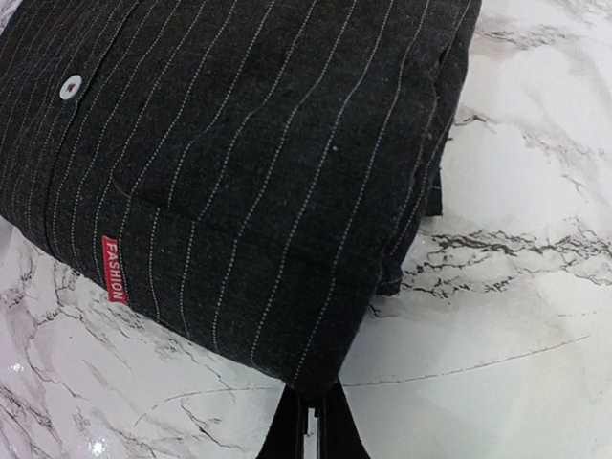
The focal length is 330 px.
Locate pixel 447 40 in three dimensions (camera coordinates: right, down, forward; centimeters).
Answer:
(5.5, -6.8, 9.9)

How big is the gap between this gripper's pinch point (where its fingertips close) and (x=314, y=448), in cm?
4.3

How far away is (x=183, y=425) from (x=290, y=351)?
0.289ft

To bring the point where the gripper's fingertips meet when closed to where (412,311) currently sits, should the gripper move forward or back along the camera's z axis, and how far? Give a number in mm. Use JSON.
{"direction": "forward", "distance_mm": 18}

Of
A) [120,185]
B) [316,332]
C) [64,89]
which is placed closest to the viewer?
[316,332]

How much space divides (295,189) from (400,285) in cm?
5.1

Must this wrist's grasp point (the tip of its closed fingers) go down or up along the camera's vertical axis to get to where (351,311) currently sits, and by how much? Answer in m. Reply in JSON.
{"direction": "up", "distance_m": 0.030}

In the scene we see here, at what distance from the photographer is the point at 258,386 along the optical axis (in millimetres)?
120

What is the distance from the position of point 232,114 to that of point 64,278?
0.431 feet

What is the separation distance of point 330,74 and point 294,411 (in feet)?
0.326

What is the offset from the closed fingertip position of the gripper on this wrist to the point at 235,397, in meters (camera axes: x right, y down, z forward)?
(-0.027, 0.018, 0.028)

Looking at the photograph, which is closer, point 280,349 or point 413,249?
point 280,349

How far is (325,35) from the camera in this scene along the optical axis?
0.332ft

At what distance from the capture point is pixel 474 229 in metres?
0.110

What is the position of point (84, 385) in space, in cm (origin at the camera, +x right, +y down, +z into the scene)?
(-11.6, 8.7, 13.9)

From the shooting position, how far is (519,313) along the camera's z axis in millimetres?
103

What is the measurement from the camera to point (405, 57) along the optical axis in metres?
0.097

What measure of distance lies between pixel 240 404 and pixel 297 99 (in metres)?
0.118

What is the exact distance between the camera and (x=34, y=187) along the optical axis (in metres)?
0.118

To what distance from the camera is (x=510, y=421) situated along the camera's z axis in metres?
0.098

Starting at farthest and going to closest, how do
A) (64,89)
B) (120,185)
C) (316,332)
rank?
(64,89) > (120,185) > (316,332)

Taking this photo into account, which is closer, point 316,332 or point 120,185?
point 316,332

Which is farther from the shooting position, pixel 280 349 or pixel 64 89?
pixel 64 89

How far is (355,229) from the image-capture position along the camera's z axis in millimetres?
87

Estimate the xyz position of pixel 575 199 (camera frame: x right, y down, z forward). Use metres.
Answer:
(0.113, -0.011, 0.101)

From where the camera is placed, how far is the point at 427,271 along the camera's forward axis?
4.41 inches

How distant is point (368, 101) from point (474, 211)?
0.057 meters
